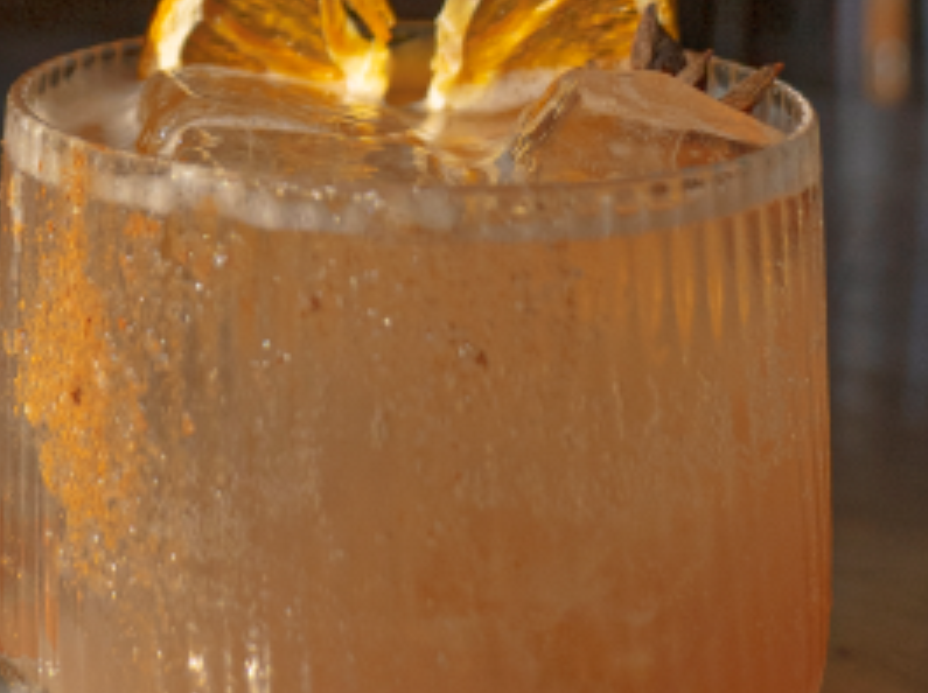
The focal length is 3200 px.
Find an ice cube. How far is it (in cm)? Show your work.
Pixel: (281, 127)
Edges: (141, 106), (449, 159)
Span in the image = √((449 - 141)² + (159 - 106)²) = 313 px
Physical span ≈ 3.5 cm
Depth = focal length · physical span / span in the image = 3200 · 3.5 / 313 = 35.8 cm
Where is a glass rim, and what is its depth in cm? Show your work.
Pixel: (390, 194)
Edges: (5, 145), (817, 180)
Span in the image = √((817 - 5)² + (180 - 145)²) = 813 px
Physical span ≈ 8.5 cm
Depth = focal length · physical span / span in the image = 3200 · 8.5 / 813 = 33.5 cm
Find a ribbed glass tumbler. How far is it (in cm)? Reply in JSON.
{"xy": [404, 484], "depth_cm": 33.2}
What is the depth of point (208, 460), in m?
0.339
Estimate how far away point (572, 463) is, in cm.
33.2
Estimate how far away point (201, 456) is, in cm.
33.9
